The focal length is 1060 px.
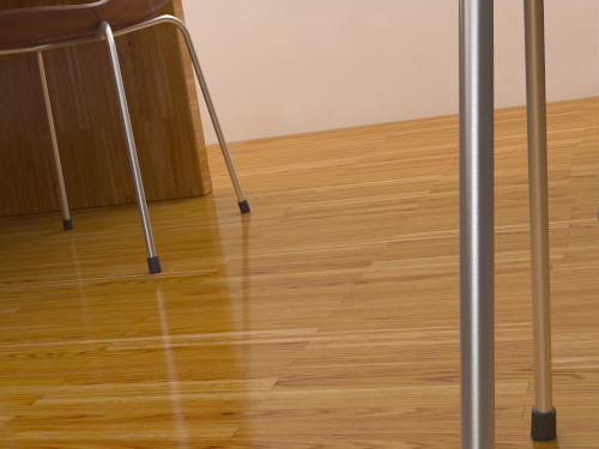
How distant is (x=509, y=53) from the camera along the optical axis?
2869 mm

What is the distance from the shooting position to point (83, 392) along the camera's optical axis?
103 centimetres

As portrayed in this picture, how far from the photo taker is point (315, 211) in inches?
71.0

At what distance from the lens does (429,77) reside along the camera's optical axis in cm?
294

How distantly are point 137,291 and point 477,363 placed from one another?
41.9 inches

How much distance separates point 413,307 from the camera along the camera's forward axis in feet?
3.79

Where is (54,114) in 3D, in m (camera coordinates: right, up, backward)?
(-0.52, 0.23, -2.21)

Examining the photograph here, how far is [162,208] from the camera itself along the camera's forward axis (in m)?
2.08

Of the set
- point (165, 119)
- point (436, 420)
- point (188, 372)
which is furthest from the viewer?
point (165, 119)

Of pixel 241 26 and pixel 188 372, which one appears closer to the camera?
pixel 188 372

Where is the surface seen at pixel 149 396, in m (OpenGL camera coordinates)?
(-0.14, -0.16, -0.99)

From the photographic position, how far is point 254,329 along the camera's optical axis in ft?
3.79

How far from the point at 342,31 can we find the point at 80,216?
113 centimetres

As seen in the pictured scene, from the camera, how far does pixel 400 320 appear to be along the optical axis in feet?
3.66

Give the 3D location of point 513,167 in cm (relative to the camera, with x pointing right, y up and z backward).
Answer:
(38, 10, -194)

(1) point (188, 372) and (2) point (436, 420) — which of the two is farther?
(1) point (188, 372)

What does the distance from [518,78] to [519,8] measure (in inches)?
7.2

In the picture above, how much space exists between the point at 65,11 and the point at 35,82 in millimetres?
743

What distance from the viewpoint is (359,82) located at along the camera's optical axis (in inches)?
118

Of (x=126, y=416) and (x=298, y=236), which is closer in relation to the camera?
(x=126, y=416)

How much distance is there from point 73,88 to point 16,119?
0.52ft

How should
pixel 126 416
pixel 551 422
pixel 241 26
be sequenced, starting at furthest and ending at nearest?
pixel 241 26, pixel 126 416, pixel 551 422

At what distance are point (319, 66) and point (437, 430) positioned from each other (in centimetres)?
227
